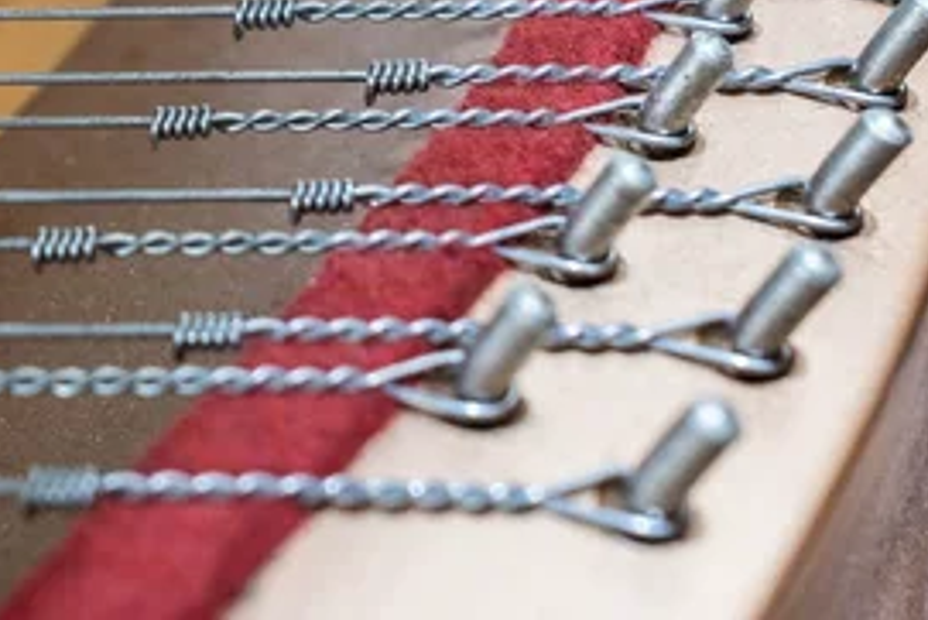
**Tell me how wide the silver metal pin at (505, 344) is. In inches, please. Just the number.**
0.2

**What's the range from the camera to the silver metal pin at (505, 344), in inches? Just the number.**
12.1

